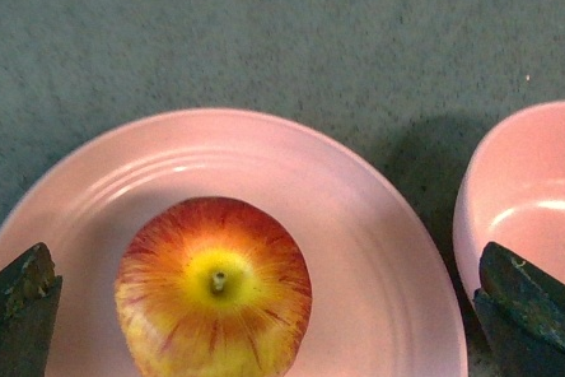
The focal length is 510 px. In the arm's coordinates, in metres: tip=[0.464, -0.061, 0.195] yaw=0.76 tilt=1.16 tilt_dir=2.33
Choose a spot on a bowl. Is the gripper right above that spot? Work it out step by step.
Bowl: pixel (538, 194)
Going straight down, the gripper lands at: (235, 343)
Gap right in the image ≈ 0.161 m
Gap up in the image ≈ 0.091 m
Image right, in the arm's axes = (cos(yaw), sin(yaw)) = (cos(0.76), sin(0.76)) = (0.725, 0.689)
Image up, in the arm's axes = (-sin(yaw), cos(yaw)) = (-0.689, 0.725)
Move = gap right * image right + gap up * image up = 0.161 * (0.725, 0.689) + 0.091 * (-0.689, 0.725) = (0.054, 0.177) m
Target = tip + move = (0.464, -0.061) + (0.054, 0.177) = (0.518, 0.116) m
Length of the move = sqrt(0.054^2 + 0.177^2) = 0.185 m
Lined up (within 0.02 m)? 0.185 >= 0.02, so no
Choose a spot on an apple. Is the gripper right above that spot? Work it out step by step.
Apple: pixel (214, 285)
Going straight down, the gripper lands at: (235, 343)
Gap right in the image ≈ -0.007 m
Gap up in the image ≈ 0.019 m
Image right, in the arm's axes = (cos(yaw), sin(yaw)) = (cos(0.76), sin(0.76)) = (0.725, 0.689)
Image up, in the arm's axes = (-sin(yaw), cos(yaw)) = (-0.689, 0.725)
Move = gap right * image right + gap up * image up = -0.007 * (0.725, 0.689) + 0.019 * (-0.689, 0.725) = (-0.018, 0.009) m
Target = tip + move = (0.464, -0.061) + (-0.018, 0.009) = (0.446, -0.052) m
Length of the move = sqrt((-0.018)^2 + 0.009^2) = 0.02012 m
Lined up (within 0.02 m)? 0.02012 >= 0.02, so no
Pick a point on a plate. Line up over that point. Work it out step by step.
Plate: pixel (378, 375)
Going straight down, the gripper lands at: (235, 343)
Gap right in the image ≈ 0.064 m
Gap up in the image ≈ 0.004 m
Image right, in the arm's axes = (cos(yaw), sin(yaw)) = (cos(0.76), sin(0.76)) = (0.725, 0.689)
Image up, in the arm's axes = (-sin(yaw), cos(yaw)) = (-0.689, 0.725)
Move = gap right * image right + gap up * image up = 0.064 * (0.725, 0.689) + 0.004 * (-0.689, 0.725) = (0.044, 0.047) m
Target = tip + move = (0.464, -0.061) + (0.044, 0.047) = (0.508, -0.014) m
Length of the move = sqrt(0.044^2 + 0.047^2) = 0.064 m
Already lined up (within 0.02 m)? 0.064 >= 0.02, so no
